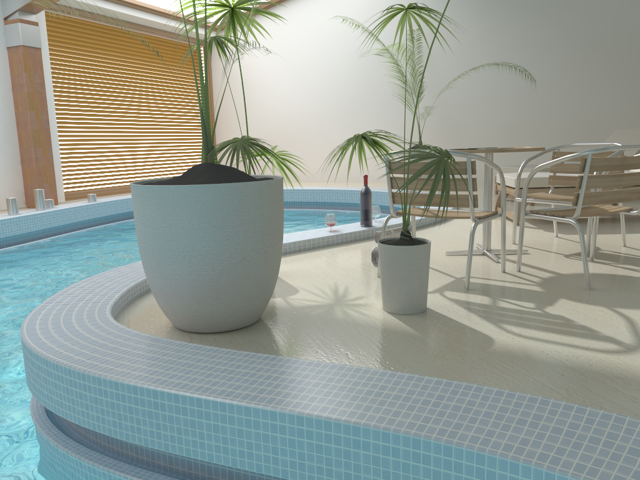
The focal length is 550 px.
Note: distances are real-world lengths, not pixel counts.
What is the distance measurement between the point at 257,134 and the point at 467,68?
4490mm

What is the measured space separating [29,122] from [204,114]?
6363 millimetres

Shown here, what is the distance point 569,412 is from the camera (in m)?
1.44

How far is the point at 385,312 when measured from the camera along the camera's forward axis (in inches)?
102

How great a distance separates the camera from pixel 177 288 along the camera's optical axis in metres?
2.24

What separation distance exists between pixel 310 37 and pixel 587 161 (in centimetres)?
899

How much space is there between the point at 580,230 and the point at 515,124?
727 cm

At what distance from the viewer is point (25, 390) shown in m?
2.46

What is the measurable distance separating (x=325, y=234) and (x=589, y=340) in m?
2.48

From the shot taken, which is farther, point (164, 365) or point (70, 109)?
point (70, 109)

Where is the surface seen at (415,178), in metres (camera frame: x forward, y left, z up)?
(2.16, -0.37, 0.24)

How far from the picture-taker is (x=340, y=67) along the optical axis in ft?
35.3

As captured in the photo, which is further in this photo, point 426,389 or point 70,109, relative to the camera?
point 70,109

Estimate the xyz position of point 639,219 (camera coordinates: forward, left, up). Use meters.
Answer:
(5.21, -3.00, 0.20)

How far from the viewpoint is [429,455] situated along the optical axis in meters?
1.34

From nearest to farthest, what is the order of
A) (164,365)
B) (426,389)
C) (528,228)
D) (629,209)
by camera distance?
(426,389), (164,365), (629,209), (528,228)

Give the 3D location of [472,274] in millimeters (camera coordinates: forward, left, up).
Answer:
(3265, -900, -204)

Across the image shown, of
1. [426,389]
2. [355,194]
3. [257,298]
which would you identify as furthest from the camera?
[355,194]

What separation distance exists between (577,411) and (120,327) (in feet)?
5.52

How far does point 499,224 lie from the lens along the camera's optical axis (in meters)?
5.16

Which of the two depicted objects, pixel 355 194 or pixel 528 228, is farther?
pixel 355 194

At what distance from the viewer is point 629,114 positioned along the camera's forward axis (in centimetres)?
884

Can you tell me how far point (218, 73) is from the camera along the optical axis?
11953mm
